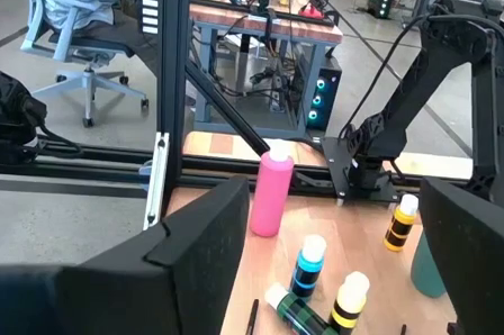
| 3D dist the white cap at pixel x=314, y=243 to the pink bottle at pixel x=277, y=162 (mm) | 126 |
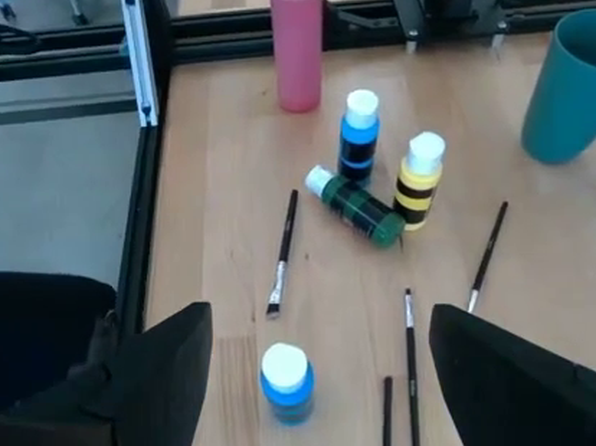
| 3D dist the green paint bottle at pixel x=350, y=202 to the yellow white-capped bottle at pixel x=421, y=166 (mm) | 76 |
